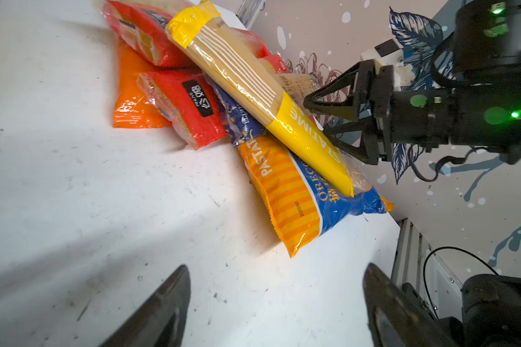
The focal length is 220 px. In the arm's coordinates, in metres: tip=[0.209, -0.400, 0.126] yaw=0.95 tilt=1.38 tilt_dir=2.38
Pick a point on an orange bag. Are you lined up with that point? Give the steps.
Orange bag: at (135, 114)
Spot straight below the gripper: (176, 334)
Error right in the image ≈ -0.101 m
Error up in the image ≈ 0.154 m
Image right, in the arm's axes = (cos(yaw), sin(yaw)) = (cos(0.95), sin(0.95)) = (0.582, 0.813)
Image up, in the arm's axes = (-sin(yaw), cos(yaw)) = (-0.813, 0.582)
Move = error right * image right + error up * image up = -0.101 * (0.582, 0.813) + 0.154 * (-0.813, 0.582) = (-0.184, 0.008) m
Target = tip + move = (0.209, -0.400) + (-0.184, 0.008) = (0.025, -0.392) m
Distance to move = sqrt((-0.184)^2 + 0.008^2) = 0.184 m
Lined up (within 0.02 m)? 0.184 >= 0.02, so no
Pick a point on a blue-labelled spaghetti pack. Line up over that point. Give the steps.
Blue-labelled spaghetti pack: at (307, 206)
Spot straight below the gripper: (176, 334)
Error right in the image ≈ 0.096 m
Error up in the image ≈ 0.110 m
Image right, in the arm's axes = (cos(yaw), sin(yaw)) = (cos(0.95), sin(0.95)) = (0.582, 0.813)
Image up, in the arm's axes = (-sin(yaw), cos(yaw)) = (-0.813, 0.582)
Move = error right * image right + error up * image up = 0.096 * (0.582, 0.813) + 0.110 * (-0.813, 0.582) = (-0.034, 0.142) m
Target = tip + move = (0.209, -0.400) + (-0.034, 0.142) = (0.175, -0.258) m
Distance to move = sqrt((-0.034)^2 + 0.142^2) = 0.146 m
Lined up already (within 0.02 m)? 0.146 >= 0.02, so no
